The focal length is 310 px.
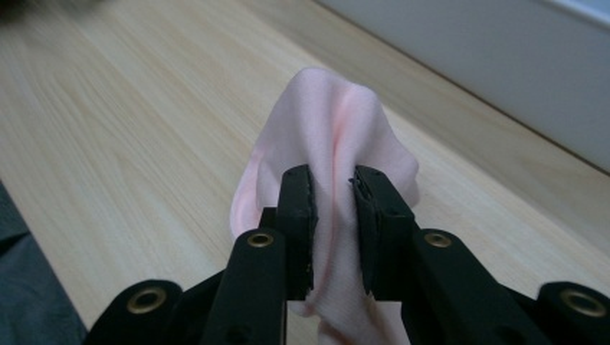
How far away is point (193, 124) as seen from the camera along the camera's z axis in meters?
0.216

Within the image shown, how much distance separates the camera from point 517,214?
0.568 feet

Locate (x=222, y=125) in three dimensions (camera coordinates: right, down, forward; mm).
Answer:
(-56, -33, 213)

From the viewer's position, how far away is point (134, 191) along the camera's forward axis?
20.0 centimetres

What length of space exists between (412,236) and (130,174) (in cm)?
19.2

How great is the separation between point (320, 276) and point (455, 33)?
0.521ft

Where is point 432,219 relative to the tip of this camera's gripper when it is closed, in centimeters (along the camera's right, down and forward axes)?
(6.4, 1.8, 6.4)

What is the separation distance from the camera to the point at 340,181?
0.322 ft

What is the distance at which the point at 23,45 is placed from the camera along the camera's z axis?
0.261 m

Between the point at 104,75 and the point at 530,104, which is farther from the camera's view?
the point at 104,75

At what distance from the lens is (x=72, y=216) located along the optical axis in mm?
197

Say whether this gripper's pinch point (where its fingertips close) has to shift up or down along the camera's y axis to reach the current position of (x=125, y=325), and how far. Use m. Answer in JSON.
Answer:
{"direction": "down", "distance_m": 0.017}

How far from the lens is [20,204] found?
0.204 metres

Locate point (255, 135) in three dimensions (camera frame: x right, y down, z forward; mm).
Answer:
(-32, -25, 208)

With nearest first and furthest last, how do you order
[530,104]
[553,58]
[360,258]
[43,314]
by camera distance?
[360,258] → [553,58] → [530,104] → [43,314]

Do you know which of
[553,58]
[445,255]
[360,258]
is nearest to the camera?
[445,255]

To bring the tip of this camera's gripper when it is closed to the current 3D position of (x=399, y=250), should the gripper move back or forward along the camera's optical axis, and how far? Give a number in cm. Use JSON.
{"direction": "back", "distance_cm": 3.6}

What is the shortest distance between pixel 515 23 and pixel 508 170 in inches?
3.20

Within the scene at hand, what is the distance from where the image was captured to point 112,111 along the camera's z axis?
0.226 metres

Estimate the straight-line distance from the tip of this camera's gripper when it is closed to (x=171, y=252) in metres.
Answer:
0.118

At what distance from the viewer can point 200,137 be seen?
21.1 cm

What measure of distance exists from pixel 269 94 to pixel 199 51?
0.240 ft

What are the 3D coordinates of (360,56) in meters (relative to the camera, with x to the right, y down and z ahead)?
(0.041, -0.084, 0.225)

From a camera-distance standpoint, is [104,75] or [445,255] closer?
[445,255]

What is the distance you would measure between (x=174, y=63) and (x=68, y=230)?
0.450 feet

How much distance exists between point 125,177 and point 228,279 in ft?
0.587

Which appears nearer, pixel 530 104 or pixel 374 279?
pixel 374 279
